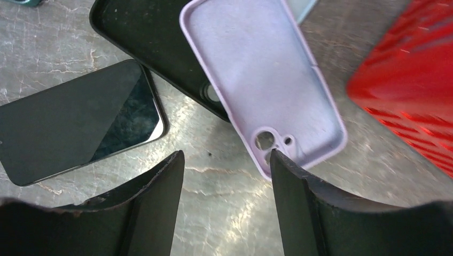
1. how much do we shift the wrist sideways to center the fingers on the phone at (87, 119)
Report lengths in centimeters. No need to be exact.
left 12cm
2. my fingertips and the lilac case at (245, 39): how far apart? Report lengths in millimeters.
96mm
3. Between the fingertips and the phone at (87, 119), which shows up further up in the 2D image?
the phone at (87, 119)
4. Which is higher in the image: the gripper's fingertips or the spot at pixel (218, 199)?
the gripper's fingertips
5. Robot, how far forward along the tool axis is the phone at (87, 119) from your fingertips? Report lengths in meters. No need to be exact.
0.05m
